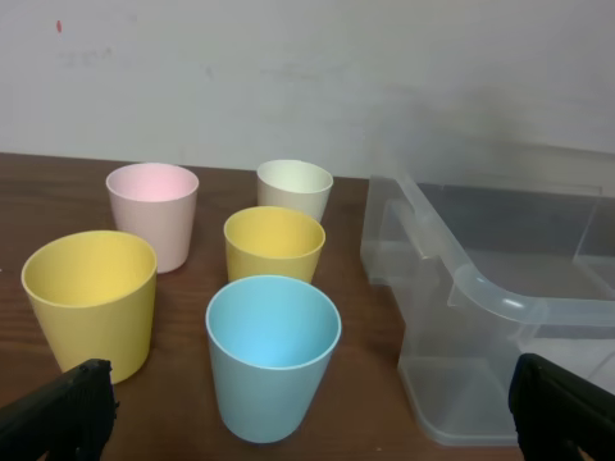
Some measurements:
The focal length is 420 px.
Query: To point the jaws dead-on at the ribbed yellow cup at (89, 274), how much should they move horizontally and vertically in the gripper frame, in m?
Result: It's 0.150 m left and 0.083 m down in the gripper's frame.
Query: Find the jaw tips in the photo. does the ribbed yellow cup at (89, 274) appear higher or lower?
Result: In the photo, the ribbed yellow cup at (89, 274) appears higher than the jaw tips.
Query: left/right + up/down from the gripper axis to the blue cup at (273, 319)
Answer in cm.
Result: To center the blue cup at (273, 319) on the tool axis, the gripper moves 2.0 cm left and 10.2 cm down.
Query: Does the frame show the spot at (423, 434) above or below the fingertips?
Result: The spot at (423, 434) appears below the fingertips in the frame.
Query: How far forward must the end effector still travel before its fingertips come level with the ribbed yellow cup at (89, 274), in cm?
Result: Approx. 17.6 cm.
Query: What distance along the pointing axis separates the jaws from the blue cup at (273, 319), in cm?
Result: 15.1 cm from the fingertips.
